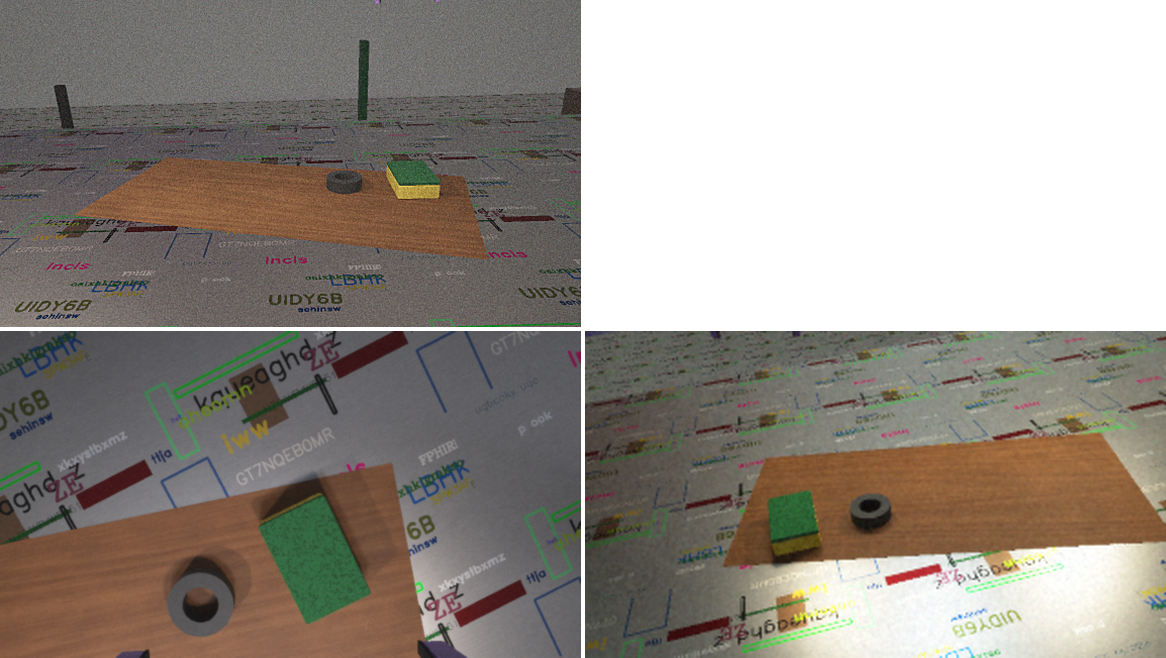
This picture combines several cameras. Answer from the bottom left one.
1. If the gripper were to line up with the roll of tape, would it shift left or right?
Left
